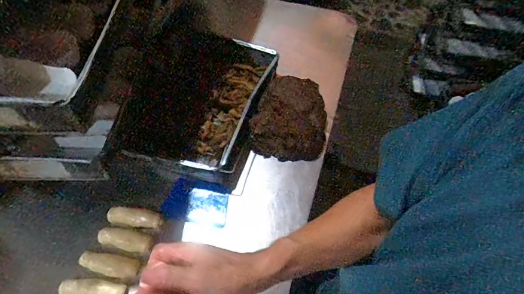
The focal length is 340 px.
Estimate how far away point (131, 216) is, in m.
0.62
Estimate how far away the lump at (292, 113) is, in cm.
76.0
